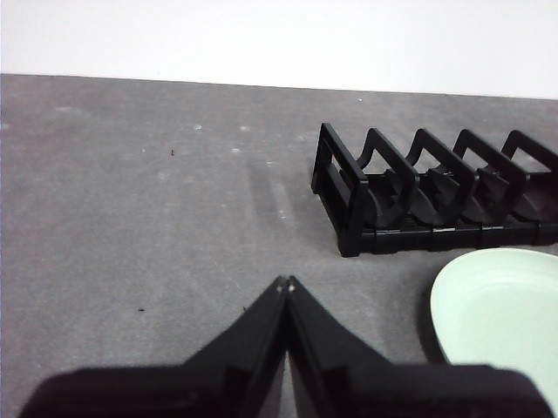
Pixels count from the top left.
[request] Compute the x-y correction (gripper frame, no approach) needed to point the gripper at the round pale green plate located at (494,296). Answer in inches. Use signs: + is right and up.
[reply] 6.7, -4.3
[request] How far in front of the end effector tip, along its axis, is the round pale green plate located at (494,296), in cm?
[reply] 16.4
